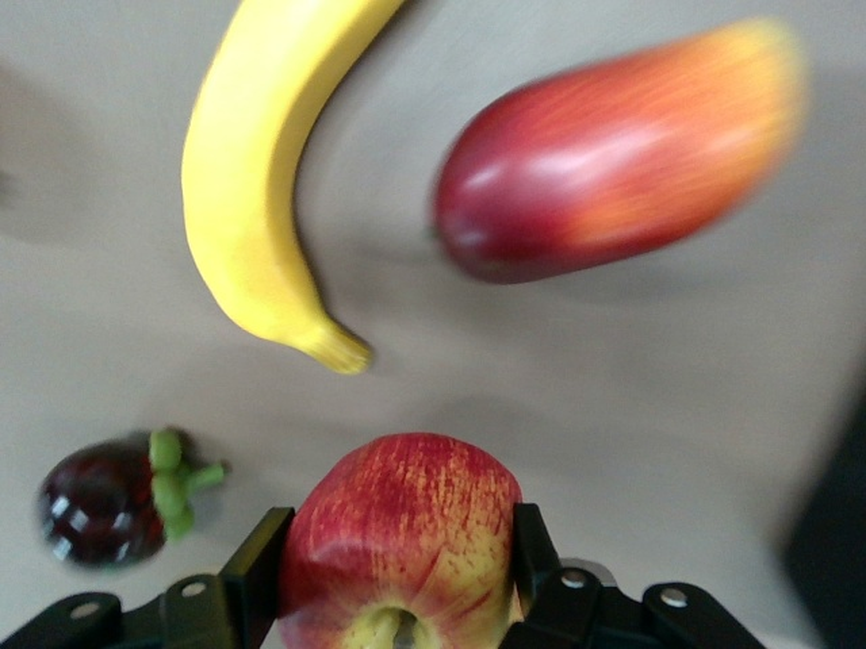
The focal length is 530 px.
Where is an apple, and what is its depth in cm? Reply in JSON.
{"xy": [398, 548], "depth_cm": 12.4}
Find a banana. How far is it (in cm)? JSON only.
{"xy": [287, 50], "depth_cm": 16.7}
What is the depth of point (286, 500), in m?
0.272
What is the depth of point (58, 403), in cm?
27.0
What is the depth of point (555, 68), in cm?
19.1
